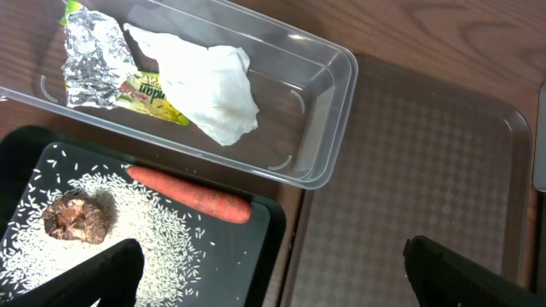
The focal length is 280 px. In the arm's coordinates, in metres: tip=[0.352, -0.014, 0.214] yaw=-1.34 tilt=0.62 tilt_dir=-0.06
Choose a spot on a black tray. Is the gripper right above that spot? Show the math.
Black tray: pixel (243, 252)
Where the gripper would land: (236, 210)
Error right in the picture ≈ 0.010 m
Error up in the picture ≈ -0.048 m
Picture right, in the arm's axes = (cos(yaw), sin(yaw)) = (cos(-1.34), sin(-1.34)) = (0.229, -0.973)
Picture up, in the arm's axes = (-sin(yaw), cos(yaw)) = (0.973, 0.229)
Move = error right × picture right + error up × picture up = 0.010 × (0.229, -0.973) + (-0.048) × (0.973, 0.229) = (-0.044, -0.021) m
Target = tip + move = (0.352, -0.014) + (-0.044, -0.021) = (0.308, -0.035) m
Length of the move = √((-0.044)² + (-0.021)²) = 0.049 m
Lined up (within 0.02 m)? 0.049 ≥ 0.02, so no
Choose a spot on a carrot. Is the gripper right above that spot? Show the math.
Carrot: pixel (218, 204)
Where the gripper would land: (236, 210)
Error right in the picture ≈ -0.018 m
Error up in the picture ≈ 0.007 m
Picture right, in the arm's axes = (cos(yaw), sin(yaw)) = (cos(-1.34), sin(-1.34)) = (0.229, -0.973)
Picture up, in the arm's axes = (-sin(yaw), cos(yaw)) = (0.973, 0.229)
Move = error right × picture right + error up × picture up = -0.018 × (0.229, -0.973) + 0.007 × (0.973, 0.229) = (0.003, 0.019) m
Target = tip + move = (0.352, -0.014) + (0.003, 0.019) = (0.355, 0.005) m
Length of the move = √(0.003² + 0.019²) = 0.019 m
Lined up (within 0.02 m)? 0.019 < 0.02, so yes
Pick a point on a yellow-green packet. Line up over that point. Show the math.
Yellow-green packet: pixel (141, 97)
Where the gripper would land: (236, 210)
Error right in the picture ≈ -0.102 m
Error up in the picture ≈ 0.116 m
Picture right, in the arm's axes = (cos(yaw), sin(yaw)) = (cos(-1.34), sin(-1.34)) = (0.229, -0.973)
Picture up, in the arm's axes = (-sin(yaw), cos(yaw)) = (0.973, 0.229)
Move = error right × picture right + error up × picture up = -0.102 × (0.229, -0.973) + 0.116 × (0.973, 0.229) = (0.090, 0.126) m
Target = tip + move = (0.352, -0.014) + (0.090, 0.126) = (0.442, 0.112) m
Length of the move = √(0.090² + 0.126²) = 0.155 m
Lined up before moving (within 0.02 m)? 0.155 ≥ 0.02, so no
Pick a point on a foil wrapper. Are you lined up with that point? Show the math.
Foil wrapper: pixel (99, 66)
Where the gripper would land: (236, 210)
Error right in the picture ≈ -0.144 m
Error up in the picture ≈ 0.145 m
Picture right, in the arm's axes = (cos(yaw), sin(yaw)) = (cos(-1.34), sin(-1.34)) = (0.229, -0.973)
Picture up, in the arm's axes = (-sin(yaw), cos(yaw)) = (0.973, 0.229)
Move = error right × picture right + error up × picture up = -0.144 × (0.229, -0.973) + 0.145 × (0.973, 0.229) = (0.108, 0.173) m
Target = tip + move = (0.352, -0.014) + (0.108, 0.173) = (0.460, 0.159) m
Length of the move = √(0.108² + 0.173²) = 0.204 m
Lined up (within 0.02 m)? 0.204 ≥ 0.02, so no
